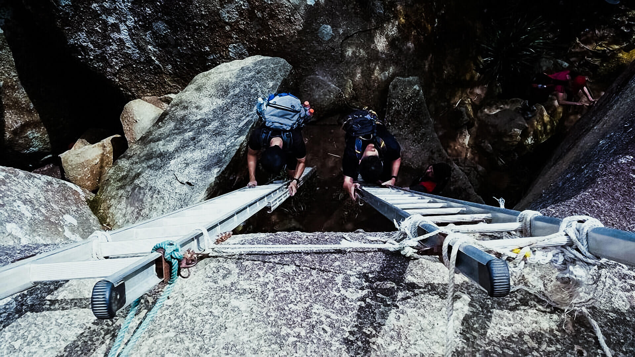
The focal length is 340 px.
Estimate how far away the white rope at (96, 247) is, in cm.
135.2
